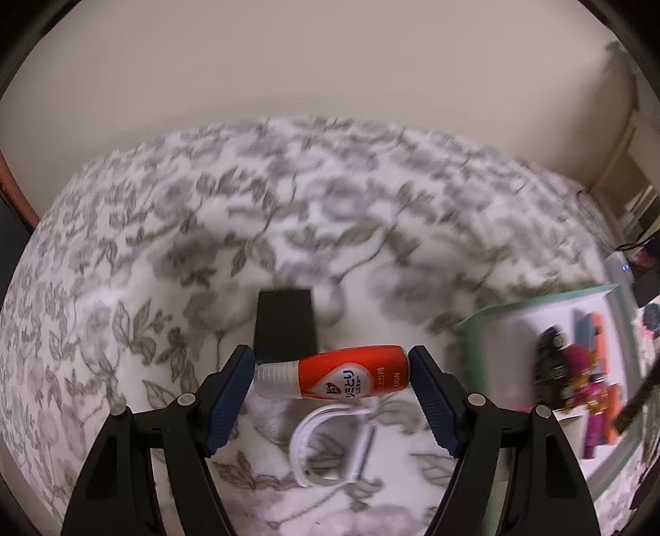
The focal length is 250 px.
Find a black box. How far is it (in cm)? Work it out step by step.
Position in the image: (284, 323)
Endpoints: (254, 329), (315, 321)
Size in the image = √((315 − 254)² + (329 − 321)²) = 62 px
Physical size ≈ 3.9 cm
Depth = focal length × physical size / size in the image = 250 × 3.9 / 62 = 15.7 cm
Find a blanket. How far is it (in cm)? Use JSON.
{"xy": [206, 247], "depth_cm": 21.9}
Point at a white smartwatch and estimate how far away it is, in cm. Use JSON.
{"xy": [330, 445], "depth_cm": 14.3}
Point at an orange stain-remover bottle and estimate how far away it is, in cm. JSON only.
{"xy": [334, 373], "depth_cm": 11.1}
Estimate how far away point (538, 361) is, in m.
0.16
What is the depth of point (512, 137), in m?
0.31
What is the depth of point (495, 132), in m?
0.32
